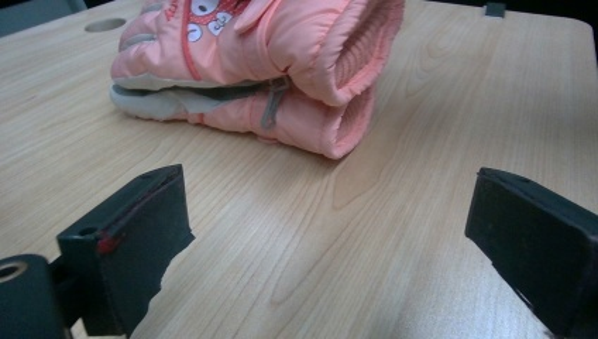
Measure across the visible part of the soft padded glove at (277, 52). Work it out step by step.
Actual size ≈ 17.2 cm
Edge pixels: (120, 52), (388, 52)
Size in pixels = 388 - 120 = 268 px
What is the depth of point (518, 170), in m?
0.18
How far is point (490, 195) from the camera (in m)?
0.08
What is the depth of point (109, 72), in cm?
29.4
